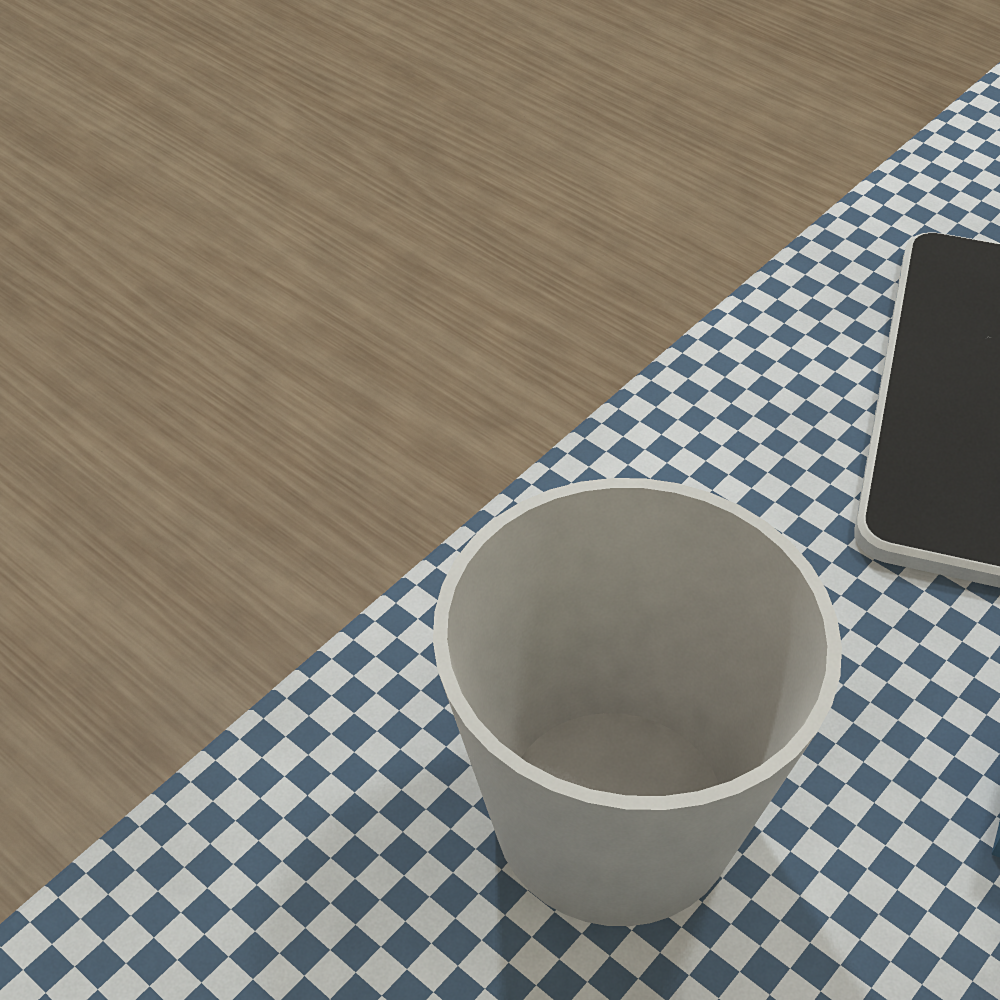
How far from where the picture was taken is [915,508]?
43.0 centimetres

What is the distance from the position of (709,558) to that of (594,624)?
37mm

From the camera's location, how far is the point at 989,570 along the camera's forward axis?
1.366 feet

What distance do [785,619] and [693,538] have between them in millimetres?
29

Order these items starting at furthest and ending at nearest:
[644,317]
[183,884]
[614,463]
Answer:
[644,317] > [614,463] > [183,884]

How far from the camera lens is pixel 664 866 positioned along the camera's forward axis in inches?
12.54

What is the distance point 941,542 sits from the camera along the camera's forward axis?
42.1 centimetres

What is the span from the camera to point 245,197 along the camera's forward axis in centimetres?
191.0

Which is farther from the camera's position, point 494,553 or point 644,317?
point 644,317

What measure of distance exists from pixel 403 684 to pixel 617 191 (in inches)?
62.73

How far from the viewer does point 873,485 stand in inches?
17.15

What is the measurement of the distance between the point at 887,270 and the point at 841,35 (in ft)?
5.862

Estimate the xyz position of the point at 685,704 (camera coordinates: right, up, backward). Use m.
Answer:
(0.047, -0.052, -0.378)

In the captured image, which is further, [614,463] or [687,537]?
[614,463]

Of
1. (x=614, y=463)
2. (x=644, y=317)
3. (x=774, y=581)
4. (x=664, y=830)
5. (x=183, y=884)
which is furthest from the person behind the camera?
(x=644, y=317)

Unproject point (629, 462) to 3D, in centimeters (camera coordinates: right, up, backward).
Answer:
(3.9, 1.1, -45.3)

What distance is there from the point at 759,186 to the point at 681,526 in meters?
1.659

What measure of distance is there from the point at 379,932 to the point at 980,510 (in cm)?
20.8

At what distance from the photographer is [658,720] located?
1.269ft

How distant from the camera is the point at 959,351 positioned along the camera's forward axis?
0.473 m

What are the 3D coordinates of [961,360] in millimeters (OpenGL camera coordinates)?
(145, 44, -470)

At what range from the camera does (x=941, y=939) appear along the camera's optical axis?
0.353 meters
